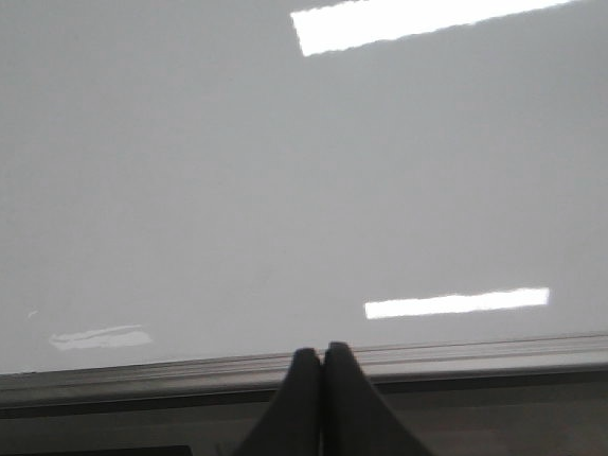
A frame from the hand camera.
Q1. What is the distance that the fingertips are from the rail at pixel column 458, row 355? Answer in inches. Digits only.
A1. 8.2

